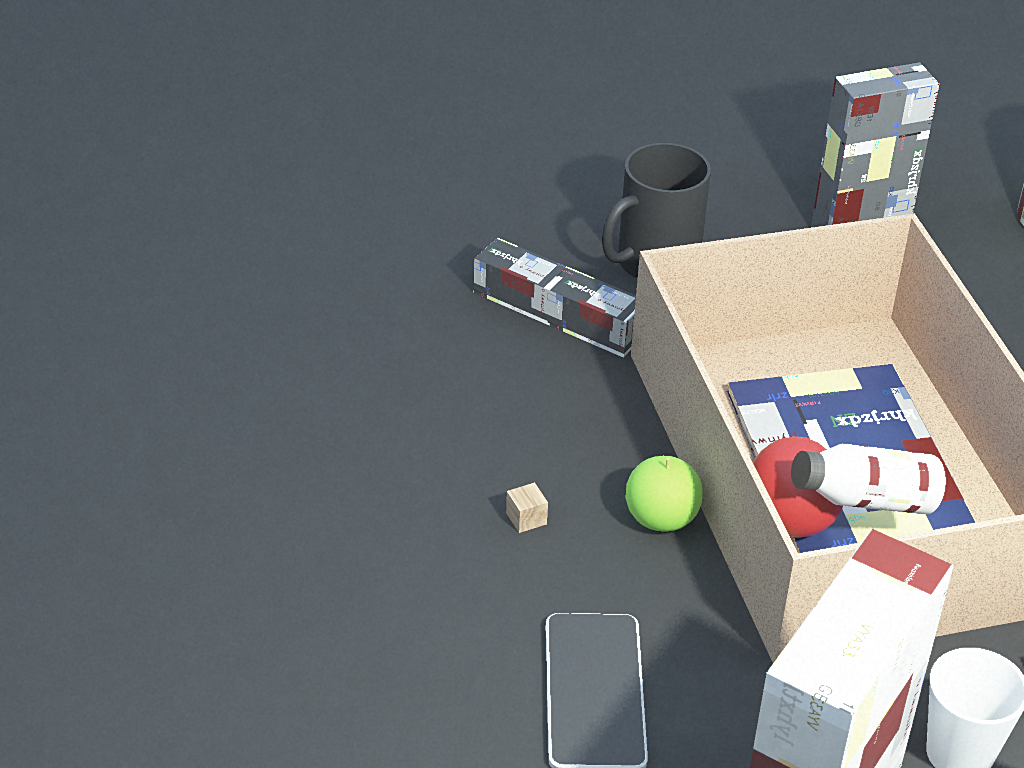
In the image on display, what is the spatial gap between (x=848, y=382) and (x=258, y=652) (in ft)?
1.932

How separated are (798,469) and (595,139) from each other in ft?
2.090

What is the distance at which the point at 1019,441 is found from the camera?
1592 millimetres

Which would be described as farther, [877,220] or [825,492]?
[877,220]

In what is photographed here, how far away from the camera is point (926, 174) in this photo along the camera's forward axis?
1.996 m

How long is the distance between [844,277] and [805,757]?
643mm

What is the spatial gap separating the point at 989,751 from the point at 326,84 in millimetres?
1069

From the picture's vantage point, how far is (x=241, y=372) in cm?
173.4

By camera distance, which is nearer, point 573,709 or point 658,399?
point 573,709

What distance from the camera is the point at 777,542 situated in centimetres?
144.3

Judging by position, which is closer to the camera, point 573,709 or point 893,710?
point 893,710

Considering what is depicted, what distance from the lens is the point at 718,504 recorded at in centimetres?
157.2

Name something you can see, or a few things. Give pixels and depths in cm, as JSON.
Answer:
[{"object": "cup", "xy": [973, 696], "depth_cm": 142.9}, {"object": "mug", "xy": [658, 208], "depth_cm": 179.0}]

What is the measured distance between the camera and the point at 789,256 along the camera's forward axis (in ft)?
5.672

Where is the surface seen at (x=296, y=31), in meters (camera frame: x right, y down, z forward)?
(-0.243, -0.398, 2.173)

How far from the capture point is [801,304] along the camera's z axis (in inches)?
69.75

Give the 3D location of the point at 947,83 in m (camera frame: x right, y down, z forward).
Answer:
(0.481, -0.332, 2.128)

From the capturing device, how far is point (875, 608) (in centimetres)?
124.4
